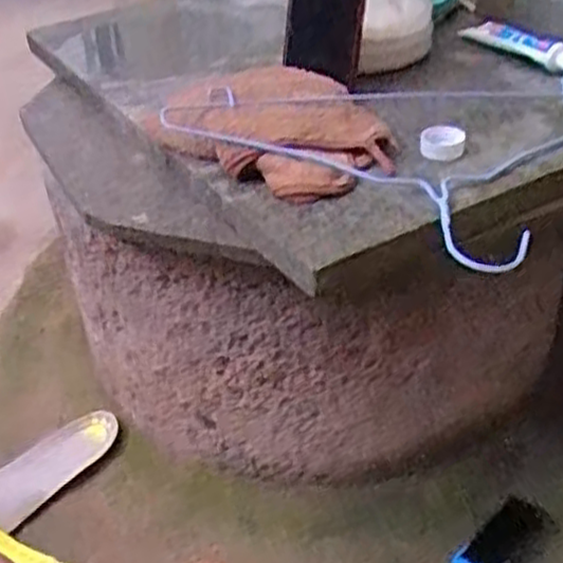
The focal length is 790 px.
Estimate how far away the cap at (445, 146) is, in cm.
63.4
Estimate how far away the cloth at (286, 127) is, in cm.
65.4
